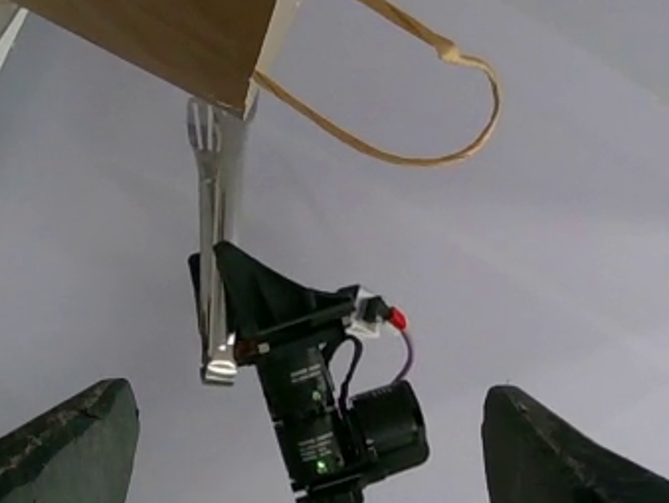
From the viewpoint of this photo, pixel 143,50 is 29.6 cm away.
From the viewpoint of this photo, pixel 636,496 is 8.7 cm away.
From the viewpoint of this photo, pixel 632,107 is 88.1 cm away.
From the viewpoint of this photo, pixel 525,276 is 89.5 cm away.
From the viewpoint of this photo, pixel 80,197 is 84.7 cm away.
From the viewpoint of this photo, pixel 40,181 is 84.1 cm away.
